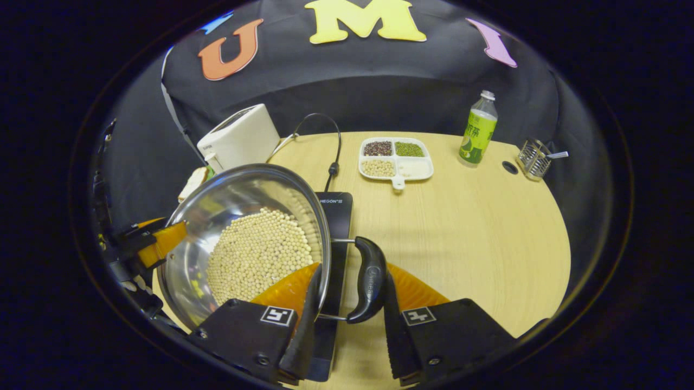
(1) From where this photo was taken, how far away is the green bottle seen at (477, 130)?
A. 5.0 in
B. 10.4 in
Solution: B
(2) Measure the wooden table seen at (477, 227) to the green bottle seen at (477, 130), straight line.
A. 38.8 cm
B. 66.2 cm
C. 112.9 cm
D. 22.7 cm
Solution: D
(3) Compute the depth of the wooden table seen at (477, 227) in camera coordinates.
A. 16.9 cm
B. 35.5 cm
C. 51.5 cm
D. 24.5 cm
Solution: D
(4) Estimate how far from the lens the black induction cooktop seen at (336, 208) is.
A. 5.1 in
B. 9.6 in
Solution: B
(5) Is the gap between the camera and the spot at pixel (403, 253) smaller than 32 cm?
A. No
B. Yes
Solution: B
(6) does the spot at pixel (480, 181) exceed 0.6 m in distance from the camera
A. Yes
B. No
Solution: B
